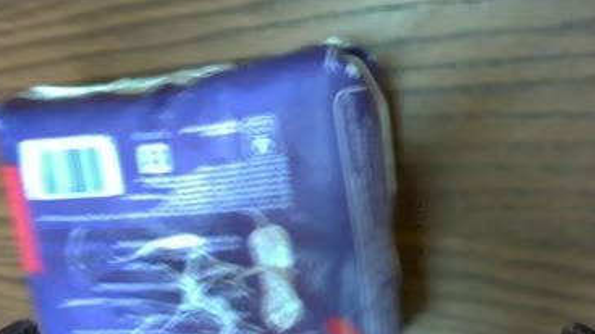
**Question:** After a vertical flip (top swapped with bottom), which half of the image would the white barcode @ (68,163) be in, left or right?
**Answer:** left

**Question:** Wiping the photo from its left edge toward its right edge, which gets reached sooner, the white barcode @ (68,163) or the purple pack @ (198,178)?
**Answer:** the white barcode

